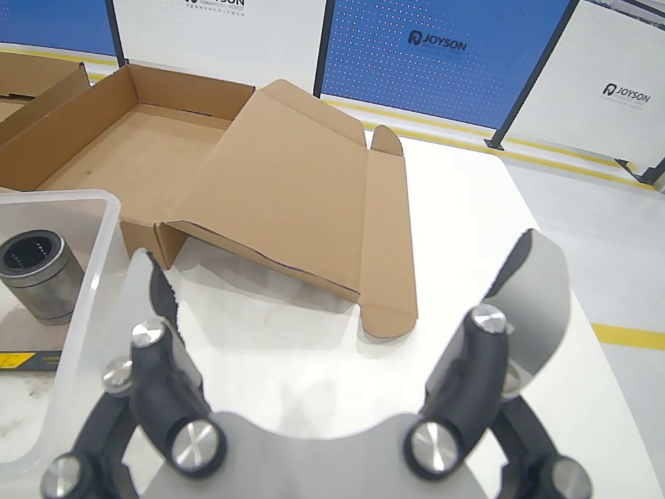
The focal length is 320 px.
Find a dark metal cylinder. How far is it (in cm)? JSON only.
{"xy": [37, 265], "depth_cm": 22.4}
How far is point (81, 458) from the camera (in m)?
0.064
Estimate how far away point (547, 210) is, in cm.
185.1
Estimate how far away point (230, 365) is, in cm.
26.7
